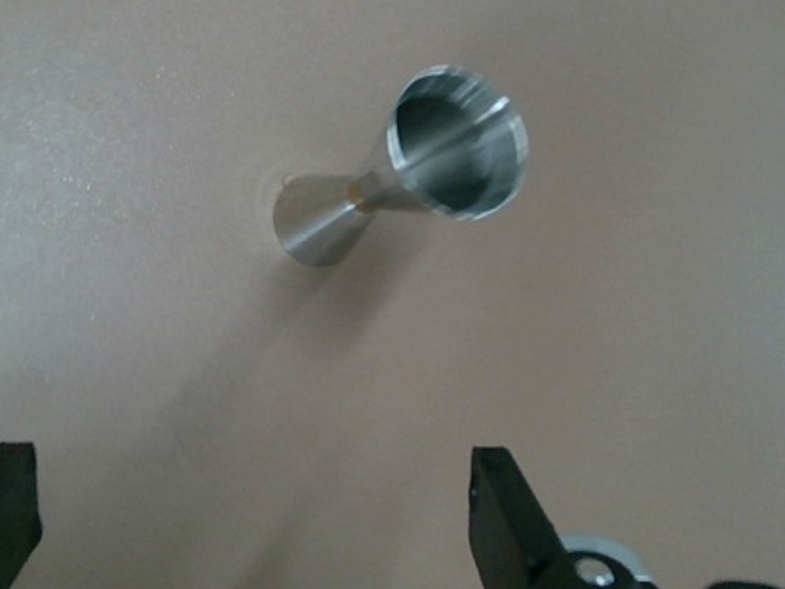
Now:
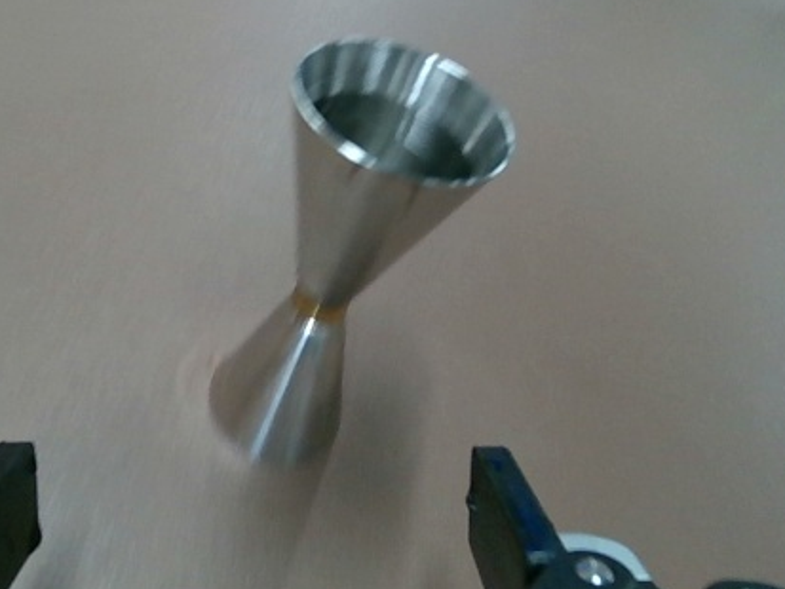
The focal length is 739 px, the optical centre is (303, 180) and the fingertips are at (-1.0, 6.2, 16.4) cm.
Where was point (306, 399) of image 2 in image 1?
[334, 238]
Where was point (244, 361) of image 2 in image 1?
[304, 197]
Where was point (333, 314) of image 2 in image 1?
[369, 209]
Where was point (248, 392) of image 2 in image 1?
[298, 215]
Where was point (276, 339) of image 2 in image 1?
[329, 197]
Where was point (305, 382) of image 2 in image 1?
[336, 230]
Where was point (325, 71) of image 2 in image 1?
[421, 84]
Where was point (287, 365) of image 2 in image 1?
[329, 217]
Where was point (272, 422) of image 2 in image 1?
[306, 239]
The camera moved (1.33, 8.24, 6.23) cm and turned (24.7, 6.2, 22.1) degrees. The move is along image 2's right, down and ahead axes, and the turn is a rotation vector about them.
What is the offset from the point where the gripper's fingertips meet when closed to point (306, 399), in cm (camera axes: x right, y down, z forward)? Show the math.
In image 1: (334, 238)
Lens distortion: small
With the camera's turn undone = (334, 238) rotated by (-24.7, -6.2, -22.1) degrees = (343, 581)
Shift in y = 581 - 399 = 182 px
Pixels from centre = 581 - 180 = 401 px
Depth = (focal length * move down - pixels from centre * move ahead) / shift = (739 * 8.24 - 401 * 6.23) / 182 = (6089.36 - 2498.23) / 182 = 3591.13 / 182 = 19.7 cm
Right of the camera = (x - centre x) * depth / focal length = (306 - 303) * 19.7 / 739 = 0.1 cm
Down from the camera = (y - centre y) * depth / focal length = (399 - 180) * 19.7 / 739 = 5.8 cm
Offset = (right, down, depth) - fingertips = (0.1, 5.8, 19.7) - (-1.0, 6.2, 16.4) = (1.1, -0.4, 3.3) cm
Between the fingers? no
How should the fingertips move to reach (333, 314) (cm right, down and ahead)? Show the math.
In image 1: (369, 209)
Lens distortion: small
With the camera's turn undone = (369, 209) rotated by (-24.7, -6.2, -22.1) degrees = (365, 530)
Shift in y = 530 - 314 = 216 px
Pixels from centre = 530 - 180 = 350 px
Depth = (focal length * move down - pixels from centre * move ahead) / shift = (739 * 8.24 - 350 * 6.23) / 216 = (6089.36 - 2180.5) / 216 = 3908.86 / 216 = 18.1 cm
Right of the camera = (x - centre x) * depth / focal length = (333 - 303) * 18.1 / 739 = 0.7 cm
Down from the camera = (y - centre y) * depth / focal length = (314 - 180) * 18.1 / 739 = 3.3 cm
Offset = (right, down, depth) - fingertips = (0.7, 3.3, 18.1) - (-1.0, 6.2, 16.4) = (1.7, -2.9, 1.7) cm
Between the fingers? no
